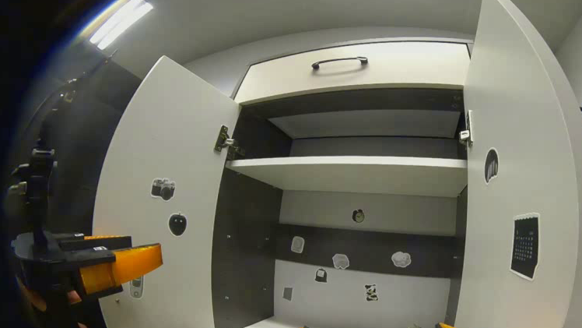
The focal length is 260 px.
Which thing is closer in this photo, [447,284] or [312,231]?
[447,284]

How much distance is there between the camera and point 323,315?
54.0 centimetres

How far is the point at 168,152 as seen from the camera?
0.443 meters

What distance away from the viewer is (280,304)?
60.2 centimetres

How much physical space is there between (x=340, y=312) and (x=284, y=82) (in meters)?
0.632

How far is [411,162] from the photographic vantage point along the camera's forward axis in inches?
13.60

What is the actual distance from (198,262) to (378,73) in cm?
52.5

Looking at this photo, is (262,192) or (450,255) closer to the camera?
(450,255)

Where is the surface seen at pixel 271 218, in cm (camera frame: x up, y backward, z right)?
(-16.1, -65.6, -5.7)

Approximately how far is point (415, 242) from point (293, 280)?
0.341 meters

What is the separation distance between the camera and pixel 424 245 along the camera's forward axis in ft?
1.573

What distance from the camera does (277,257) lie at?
25.15 inches

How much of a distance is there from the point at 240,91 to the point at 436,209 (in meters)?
0.561

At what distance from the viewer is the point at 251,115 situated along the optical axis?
23.51 inches

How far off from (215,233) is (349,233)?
31.6 centimetres

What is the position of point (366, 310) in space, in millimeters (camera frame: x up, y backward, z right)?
(-410, -496, 166)

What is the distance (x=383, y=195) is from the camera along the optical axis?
0.559m

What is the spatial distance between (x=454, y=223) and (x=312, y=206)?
362mm

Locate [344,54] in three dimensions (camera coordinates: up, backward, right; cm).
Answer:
(25.4, -45.1, 8.5)

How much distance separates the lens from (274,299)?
2.020 feet
